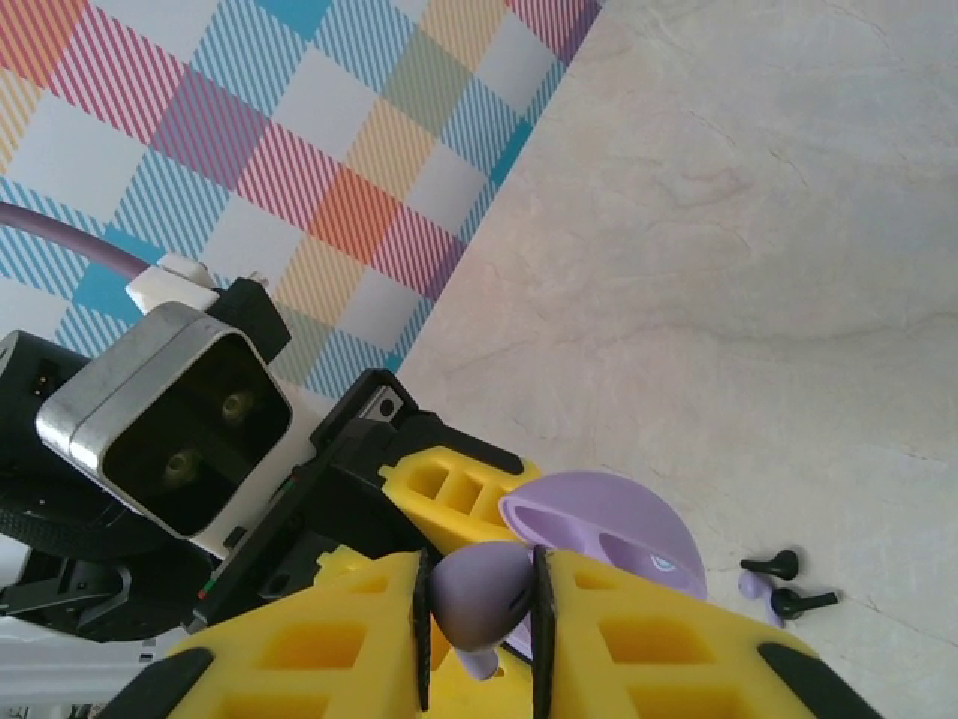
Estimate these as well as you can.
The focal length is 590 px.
[INFO] the black earbud seen at 783,565 forward separation from the fingertips along the approach axis: 0.17 meters
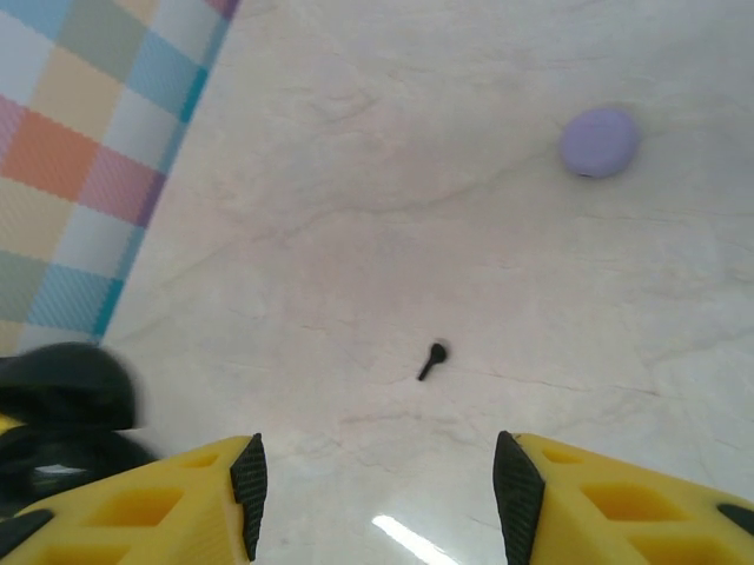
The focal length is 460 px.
[INFO] the lid seen at 61,385 forward separation from the fingertips along the approach axis: 0.02 meters
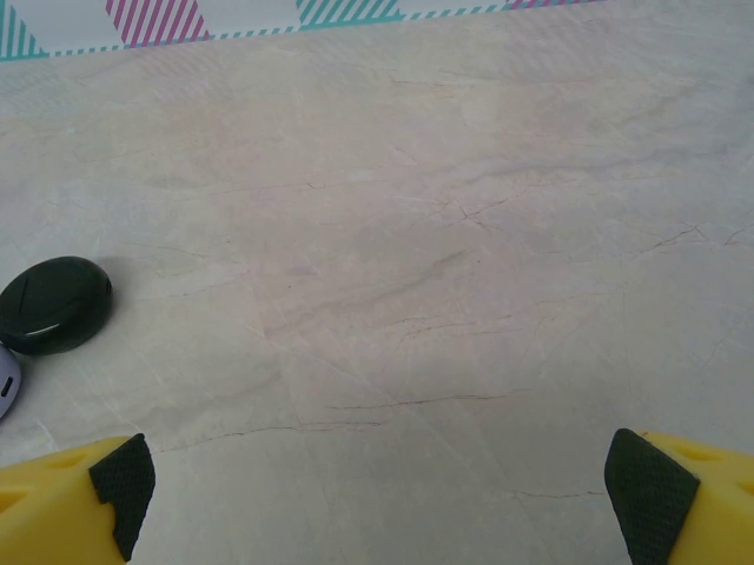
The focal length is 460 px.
[INFO] the black disc forward separation from the fingertips along the approach axis: 0.11 meters
